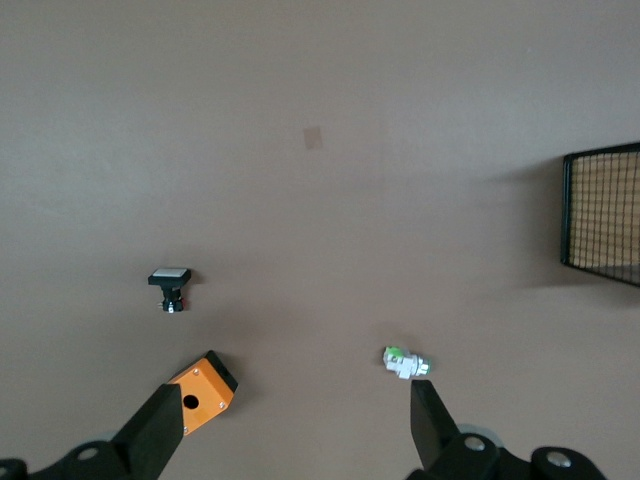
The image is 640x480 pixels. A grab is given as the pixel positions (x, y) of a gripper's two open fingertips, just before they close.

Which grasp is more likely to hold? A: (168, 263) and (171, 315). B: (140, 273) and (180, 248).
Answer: A

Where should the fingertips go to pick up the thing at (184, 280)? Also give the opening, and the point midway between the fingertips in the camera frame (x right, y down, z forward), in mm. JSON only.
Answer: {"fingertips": [[156, 296], [196, 272]], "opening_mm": 71, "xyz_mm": [-213, 59, 561]}

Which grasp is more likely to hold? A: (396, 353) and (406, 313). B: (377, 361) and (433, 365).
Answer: B

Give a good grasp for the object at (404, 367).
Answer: [[379, 354], [431, 366]]

